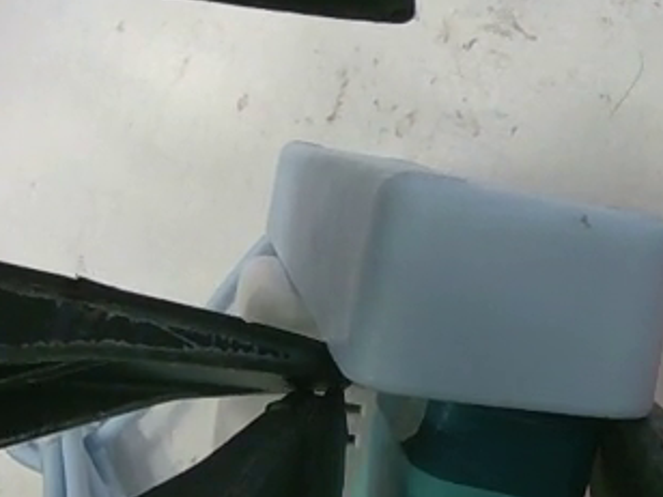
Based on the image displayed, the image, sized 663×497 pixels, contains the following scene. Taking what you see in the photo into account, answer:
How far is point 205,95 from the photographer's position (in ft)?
1.330

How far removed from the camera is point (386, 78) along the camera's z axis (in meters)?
0.314

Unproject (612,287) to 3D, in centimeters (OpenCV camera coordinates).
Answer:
(3.6, 0.5, 11.6)

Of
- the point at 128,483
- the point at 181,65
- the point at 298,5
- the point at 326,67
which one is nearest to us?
the point at 298,5

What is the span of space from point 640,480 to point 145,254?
0.326 m

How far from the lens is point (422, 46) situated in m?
0.304

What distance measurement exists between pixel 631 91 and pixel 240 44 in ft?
0.655

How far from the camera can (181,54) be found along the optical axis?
431 millimetres

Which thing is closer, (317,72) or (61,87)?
(317,72)

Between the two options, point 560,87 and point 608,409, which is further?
point 560,87

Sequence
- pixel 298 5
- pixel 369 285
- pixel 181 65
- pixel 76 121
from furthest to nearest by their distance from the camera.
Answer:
pixel 76 121 > pixel 181 65 > pixel 298 5 > pixel 369 285

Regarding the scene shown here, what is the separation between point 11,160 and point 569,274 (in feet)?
1.599

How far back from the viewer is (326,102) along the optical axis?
33.7 centimetres

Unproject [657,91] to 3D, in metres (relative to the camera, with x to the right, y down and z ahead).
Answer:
(0.082, -0.040, 0.228)

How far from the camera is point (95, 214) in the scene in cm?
45.6

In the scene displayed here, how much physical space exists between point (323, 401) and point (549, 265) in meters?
0.040

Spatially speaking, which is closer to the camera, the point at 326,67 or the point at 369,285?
the point at 369,285

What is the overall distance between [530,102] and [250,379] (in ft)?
0.507

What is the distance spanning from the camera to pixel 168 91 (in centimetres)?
43.2

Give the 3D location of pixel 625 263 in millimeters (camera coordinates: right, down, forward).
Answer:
(38, 2, 116)

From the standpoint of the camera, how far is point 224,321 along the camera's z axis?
0.130 metres

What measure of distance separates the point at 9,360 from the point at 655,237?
8.1 centimetres

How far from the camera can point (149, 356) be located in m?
0.125
